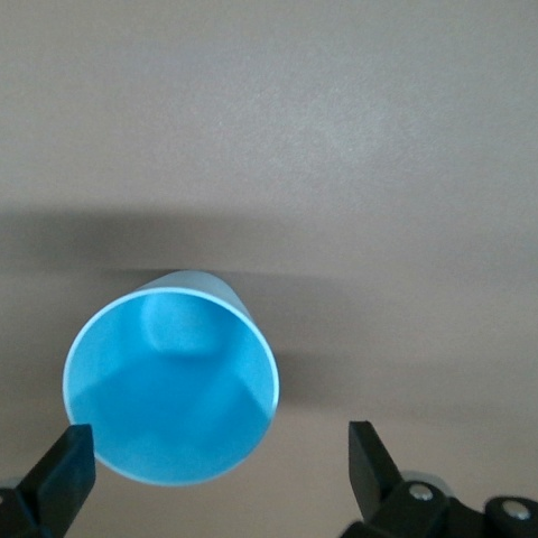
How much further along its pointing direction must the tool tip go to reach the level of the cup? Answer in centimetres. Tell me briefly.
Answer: Estimated 5.9cm.
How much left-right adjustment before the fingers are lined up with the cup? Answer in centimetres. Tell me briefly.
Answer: Best guess: 2.9cm to the left.
